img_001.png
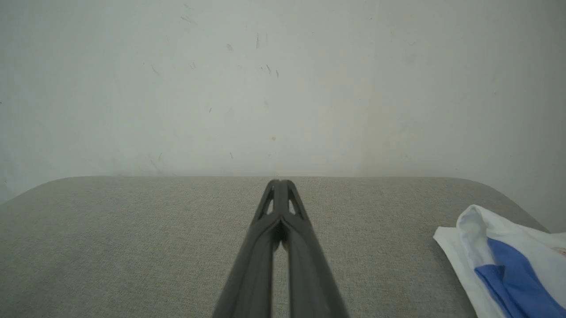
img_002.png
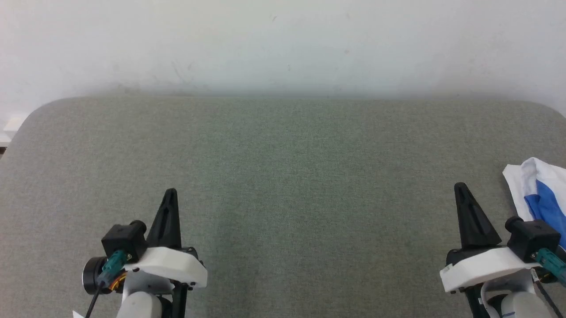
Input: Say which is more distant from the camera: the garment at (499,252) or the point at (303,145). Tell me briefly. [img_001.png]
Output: The point at (303,145) is further.
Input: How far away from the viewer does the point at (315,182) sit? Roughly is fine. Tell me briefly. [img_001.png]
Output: It's about 16 inches away.
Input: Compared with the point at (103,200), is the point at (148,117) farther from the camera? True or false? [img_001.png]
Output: True.
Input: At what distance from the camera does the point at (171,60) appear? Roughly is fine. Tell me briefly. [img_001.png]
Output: 20 inches.
